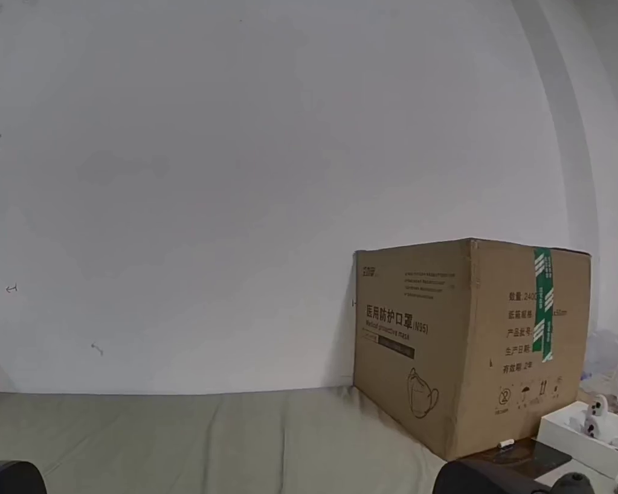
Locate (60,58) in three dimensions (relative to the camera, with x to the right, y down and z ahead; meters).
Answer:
(-0.902, -0.800, 0.987)

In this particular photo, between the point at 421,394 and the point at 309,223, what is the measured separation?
0.675 metres

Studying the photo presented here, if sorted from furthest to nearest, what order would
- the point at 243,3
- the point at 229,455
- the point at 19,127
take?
the point at 243,3, the point at 19,127, the point at 229,455

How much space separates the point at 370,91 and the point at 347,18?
1.265 ft

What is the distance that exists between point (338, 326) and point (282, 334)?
210 mm

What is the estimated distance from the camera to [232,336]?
1101mm

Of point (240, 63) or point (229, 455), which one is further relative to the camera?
point (240, 63)

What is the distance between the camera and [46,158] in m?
0.954

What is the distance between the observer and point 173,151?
3.580 feet

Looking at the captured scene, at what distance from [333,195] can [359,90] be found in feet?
1.520

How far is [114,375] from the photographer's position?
967mm

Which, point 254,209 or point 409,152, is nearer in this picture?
point 254,209

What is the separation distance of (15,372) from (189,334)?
69.1cm

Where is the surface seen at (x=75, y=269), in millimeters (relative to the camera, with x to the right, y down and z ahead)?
(-773, 50, 960)

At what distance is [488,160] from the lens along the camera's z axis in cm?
143.8

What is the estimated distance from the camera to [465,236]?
4.500ft

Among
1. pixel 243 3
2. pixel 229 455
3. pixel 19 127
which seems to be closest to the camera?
pixel 229 455

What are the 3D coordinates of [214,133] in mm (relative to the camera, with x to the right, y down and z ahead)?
(-312, -404, 1138)

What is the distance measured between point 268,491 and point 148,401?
1.952ft

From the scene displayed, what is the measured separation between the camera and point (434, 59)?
1.422m

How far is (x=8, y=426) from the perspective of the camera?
0.582m

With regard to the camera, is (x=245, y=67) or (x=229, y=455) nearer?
(x=229, y=455)

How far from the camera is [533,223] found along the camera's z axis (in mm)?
1490
